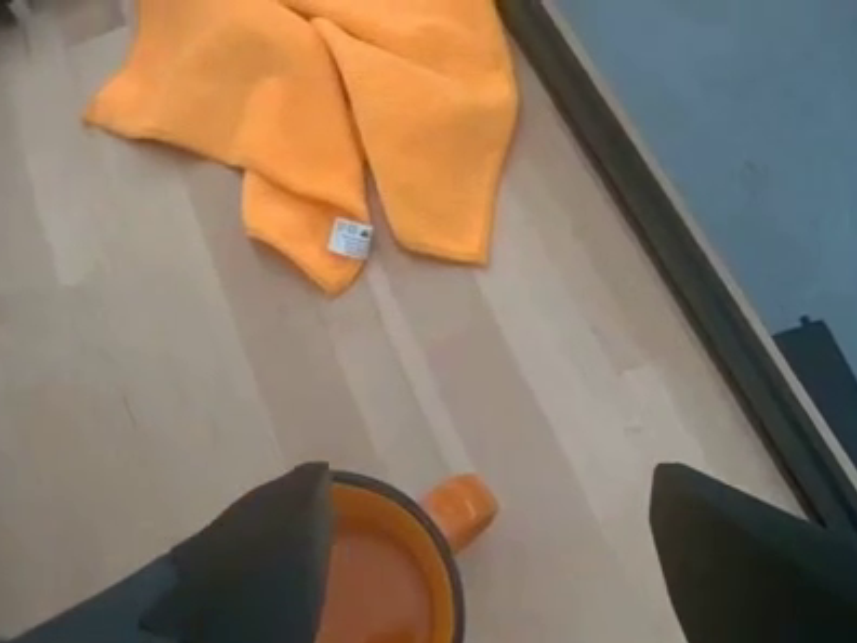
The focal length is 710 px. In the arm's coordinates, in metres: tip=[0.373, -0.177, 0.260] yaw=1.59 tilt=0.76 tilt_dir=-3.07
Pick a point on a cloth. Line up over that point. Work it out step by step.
Cloth: pixel (301, 87)
Where the gripper would land: (465, 612)
Error right in the image ≈ -0.093 m
Error up in the image ≈ 0.320 m
Image right, in the arm's axes = (cos(yaw), sin(yaw)) = (cos(1.59), sin(1.59)) = (-0.019, 1.000)
Image up, in the arm's axes = (-sin(yaw), cos(yaw)) = (-1.000, -0.019)
Move = error right * image right + error up * image up = -0.093 * (-0.019, 1.000) + 0.320 * (-1.000, -0.019) = (-0.318, -0.099) m
Target = tip + move = (0.373, -0.177) + (-0.318, -0.099) = (0.055, -0.276) m
Length of the move = sqrt((-0.318)^2 + (-0.099)^2) = 0.333 m
Lined up before the move (within 0.02 m)? 0.333 >= 0.02, so no
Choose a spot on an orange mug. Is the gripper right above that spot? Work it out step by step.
Orange mug: pixel (388, 639)
Where the gripper would land: (465, 612)
Error right in the image ≈ -0.037 m
Error up in the image ≈ -0.005 m
Image right, in the arm's axes = (cos(yaw), sin(yaw)) = (cos(1.59), sin(1.59)) = (-0.019, 1.000)
Image up, in the arm's axes = (-sin(yaw), cos(yaw)) = (-1.000, -0.019)
Move = error right * image right + error up * image up = -0.037 * (-0.019, 1.000) + (-0.005) * (-1.000, -0.019) = (0.006, -0.037) m
Target = tip + move = (0.373, -0.177) + (0.006, -0.037) = (0.379, -0.214) m
Length of the move = sqrt(0.006^2 + (-0.037)^2) = 0.037 m
Lined up (within 0.02 m)? 0.037 >= 0.02, so no
